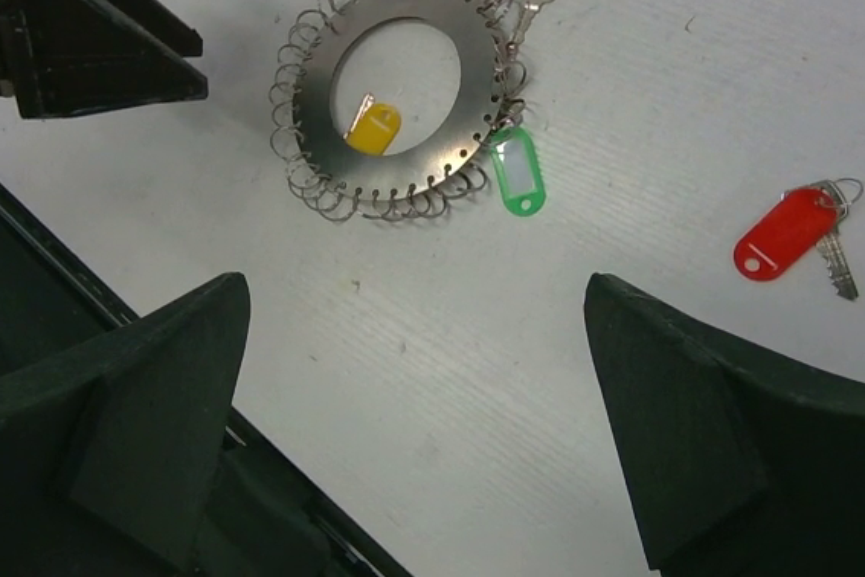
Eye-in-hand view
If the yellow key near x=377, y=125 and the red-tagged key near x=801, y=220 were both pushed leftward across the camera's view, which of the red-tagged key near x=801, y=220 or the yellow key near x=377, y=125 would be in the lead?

the yellow key

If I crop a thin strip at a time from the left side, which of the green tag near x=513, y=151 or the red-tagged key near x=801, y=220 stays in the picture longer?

the red-tagged key

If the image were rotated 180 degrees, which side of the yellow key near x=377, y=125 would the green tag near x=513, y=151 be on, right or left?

left

